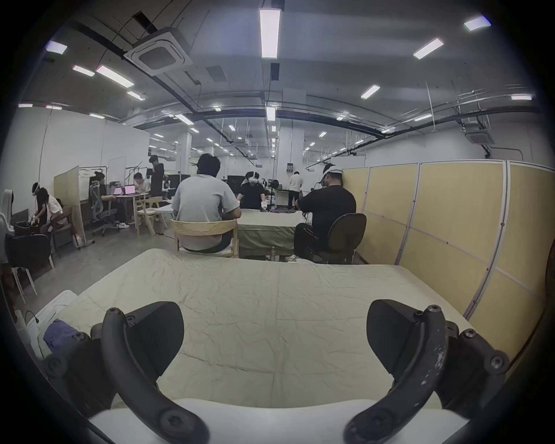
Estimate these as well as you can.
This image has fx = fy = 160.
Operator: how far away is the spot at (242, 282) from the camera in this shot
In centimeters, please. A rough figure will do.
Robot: 80 cm
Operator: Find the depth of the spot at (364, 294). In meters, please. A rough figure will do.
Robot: 0.73 m
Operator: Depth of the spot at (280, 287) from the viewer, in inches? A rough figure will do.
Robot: 31 in
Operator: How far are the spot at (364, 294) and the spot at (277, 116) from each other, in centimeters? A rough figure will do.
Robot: 617 cm
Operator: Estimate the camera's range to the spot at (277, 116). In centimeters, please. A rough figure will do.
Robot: 519 cm
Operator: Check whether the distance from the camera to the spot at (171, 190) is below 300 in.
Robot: Yes
